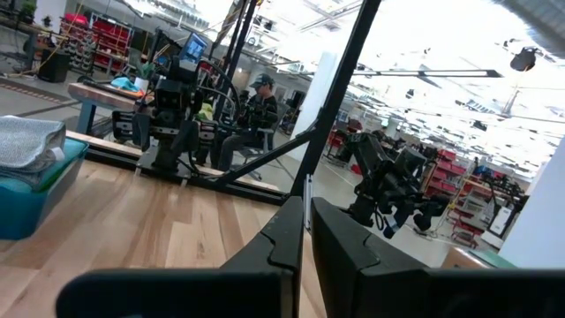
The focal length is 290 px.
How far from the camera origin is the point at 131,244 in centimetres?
41.9

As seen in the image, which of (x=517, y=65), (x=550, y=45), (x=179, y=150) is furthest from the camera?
(x=517, y=65)

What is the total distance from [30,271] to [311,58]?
494.5 centimetres

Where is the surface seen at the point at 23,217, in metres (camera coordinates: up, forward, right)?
(-0.069, 0.345, -0.319)

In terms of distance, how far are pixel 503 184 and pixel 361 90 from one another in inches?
100.05

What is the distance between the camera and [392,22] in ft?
13.936

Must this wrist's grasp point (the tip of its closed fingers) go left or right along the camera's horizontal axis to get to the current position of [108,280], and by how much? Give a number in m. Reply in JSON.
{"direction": "left", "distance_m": 0.031}

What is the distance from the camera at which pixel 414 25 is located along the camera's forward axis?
410.8cm

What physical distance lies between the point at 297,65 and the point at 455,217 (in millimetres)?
3394

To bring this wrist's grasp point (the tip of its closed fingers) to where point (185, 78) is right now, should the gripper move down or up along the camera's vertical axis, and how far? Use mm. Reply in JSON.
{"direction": "up", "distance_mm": 192}

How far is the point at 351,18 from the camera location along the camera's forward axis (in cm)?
456.1

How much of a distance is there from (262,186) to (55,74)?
15.841 feet

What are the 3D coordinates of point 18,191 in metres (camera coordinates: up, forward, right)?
(-0.035, 0.337, -0.318)

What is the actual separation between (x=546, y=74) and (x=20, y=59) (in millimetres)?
7162

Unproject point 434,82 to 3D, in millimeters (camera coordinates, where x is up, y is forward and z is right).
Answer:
(1263, 4547, 2405)

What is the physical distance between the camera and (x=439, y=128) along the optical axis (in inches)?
184.31

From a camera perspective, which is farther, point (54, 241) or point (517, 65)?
point (517, 65)

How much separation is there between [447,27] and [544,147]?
2297mm

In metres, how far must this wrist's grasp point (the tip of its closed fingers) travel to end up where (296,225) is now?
0.031

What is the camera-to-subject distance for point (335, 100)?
2.260 feet

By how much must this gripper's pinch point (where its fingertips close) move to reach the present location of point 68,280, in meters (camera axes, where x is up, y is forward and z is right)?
(-0.116, 0.211, -0.255)

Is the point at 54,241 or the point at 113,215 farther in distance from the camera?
the point at 113,215

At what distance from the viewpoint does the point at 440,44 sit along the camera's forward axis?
14.112 feet

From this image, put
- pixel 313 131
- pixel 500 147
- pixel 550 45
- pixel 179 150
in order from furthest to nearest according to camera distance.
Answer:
pixel 500 147 → pixel 550 45 → pixel 313 131 → pixel 179 150

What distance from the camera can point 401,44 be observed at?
460.2cm

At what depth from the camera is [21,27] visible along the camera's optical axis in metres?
3.879

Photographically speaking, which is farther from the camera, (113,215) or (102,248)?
(113,215)
